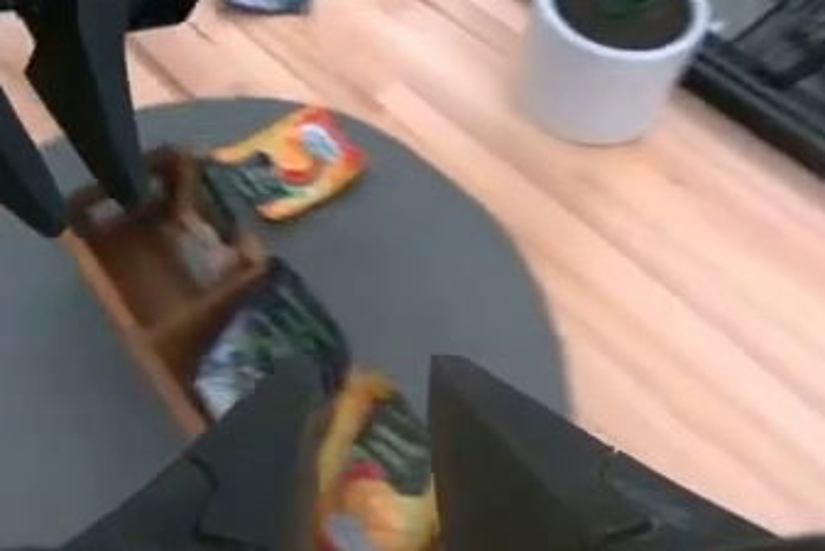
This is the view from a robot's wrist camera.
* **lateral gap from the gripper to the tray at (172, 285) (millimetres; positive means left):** 84
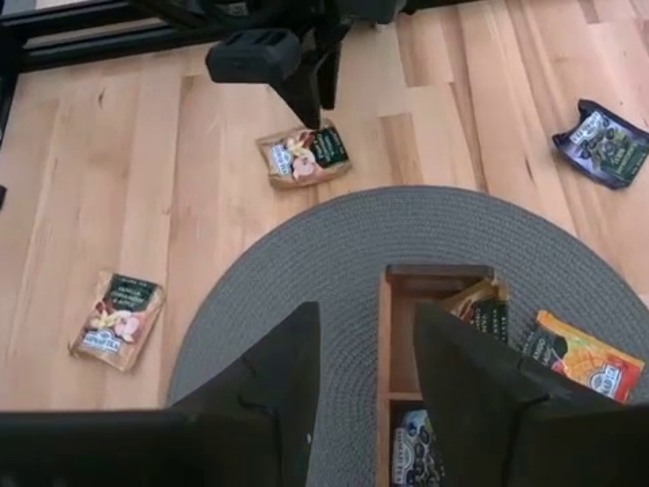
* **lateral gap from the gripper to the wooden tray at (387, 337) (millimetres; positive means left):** -27
